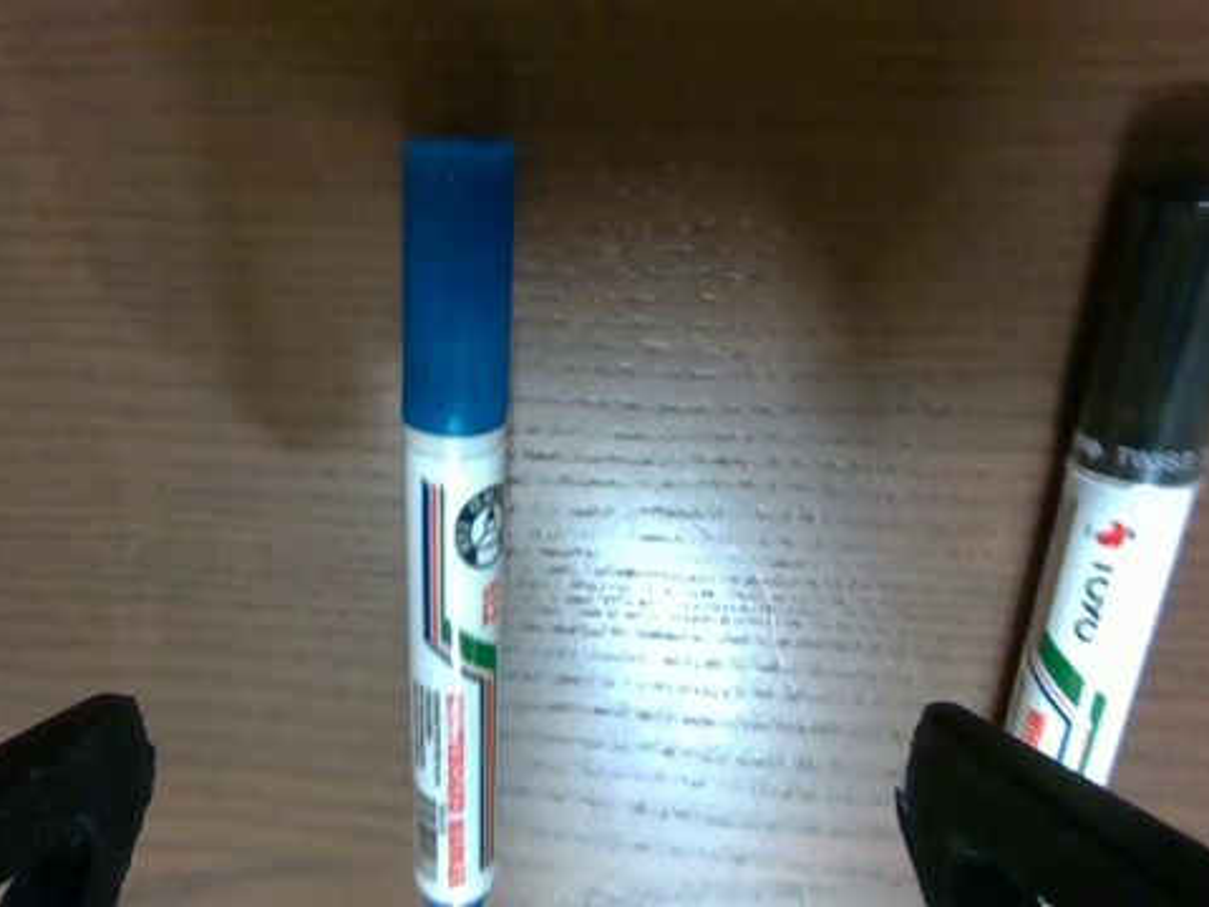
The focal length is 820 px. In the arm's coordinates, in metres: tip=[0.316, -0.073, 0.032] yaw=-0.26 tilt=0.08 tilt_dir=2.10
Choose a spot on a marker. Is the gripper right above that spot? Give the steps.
Marker: at (1177, 301)
Going straight down, the gripper lands at: (531, 553)
Offset right in the image ~ 0.082 m
Offset up in the image ~ 0.047 m
Image right, in the arm's axes = (cos(yaw), sin(yaw)) = (cos(-0.26), sin(-0.26)) = (0.966, -0.257)
Image up, in the arm's axes = (-sin(yaw), cos(yaw)) = (0.257, 0.966)
Move = offset right * image right + offset up * image up = 0.082 * (0.966, -0.257) + 0.047 * (0.257, 0.966) = (0.091, 0.024) m
Goal = tip + move = (0.316, -0.073) + (0.091, 0.024) = (0.407, -0.049) m
Distance to move = sqrt(0.091**2 + 0.024**2) = 0.094 m
Lined up (within 0.02 m)? 0.094 >= 0.02, so no
